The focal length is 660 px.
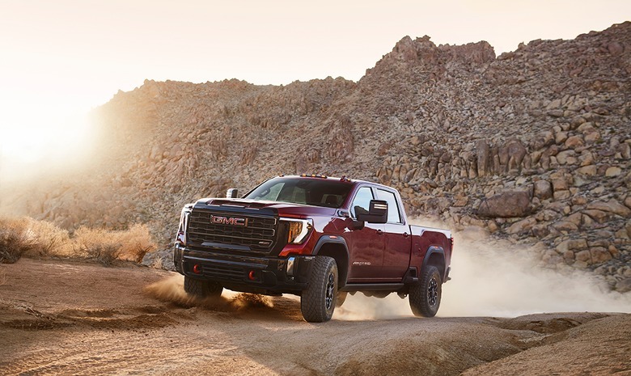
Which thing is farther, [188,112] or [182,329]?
[188,112]

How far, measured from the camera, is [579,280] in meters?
24.3

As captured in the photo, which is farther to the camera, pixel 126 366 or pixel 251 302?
pixel 251 302

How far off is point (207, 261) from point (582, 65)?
35641 millimetres

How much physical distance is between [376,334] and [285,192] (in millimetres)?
3558

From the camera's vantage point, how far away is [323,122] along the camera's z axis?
145 ft

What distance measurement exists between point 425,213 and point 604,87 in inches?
522

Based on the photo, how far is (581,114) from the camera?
34.7 metres

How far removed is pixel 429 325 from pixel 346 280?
1562mm

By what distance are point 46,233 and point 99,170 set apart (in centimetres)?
3145

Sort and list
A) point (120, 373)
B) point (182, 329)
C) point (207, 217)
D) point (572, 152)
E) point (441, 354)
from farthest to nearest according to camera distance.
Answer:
point (572, 152)
point (207, 217)
point (182, 329)
point (441, 354)
point (120, 373)

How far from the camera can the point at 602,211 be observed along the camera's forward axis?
90.9 ft

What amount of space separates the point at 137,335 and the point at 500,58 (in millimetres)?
40593

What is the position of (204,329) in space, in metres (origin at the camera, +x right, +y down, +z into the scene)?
(-1.40, 1.78, 8.25)

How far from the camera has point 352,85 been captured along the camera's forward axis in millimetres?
50250

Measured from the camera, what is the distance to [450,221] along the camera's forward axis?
3128cm

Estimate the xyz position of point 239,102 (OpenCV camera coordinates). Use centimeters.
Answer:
(-576, -653, 5006)

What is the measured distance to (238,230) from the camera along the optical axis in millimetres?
9508

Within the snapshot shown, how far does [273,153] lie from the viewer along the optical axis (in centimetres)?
4294

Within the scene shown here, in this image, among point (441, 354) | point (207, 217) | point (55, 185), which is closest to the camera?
point (441, 354)

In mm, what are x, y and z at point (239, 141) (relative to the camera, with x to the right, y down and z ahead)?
(-5189, -3163, 45125)

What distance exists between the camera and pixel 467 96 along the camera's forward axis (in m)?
41.4

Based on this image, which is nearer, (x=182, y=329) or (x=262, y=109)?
(x=182, y=329)
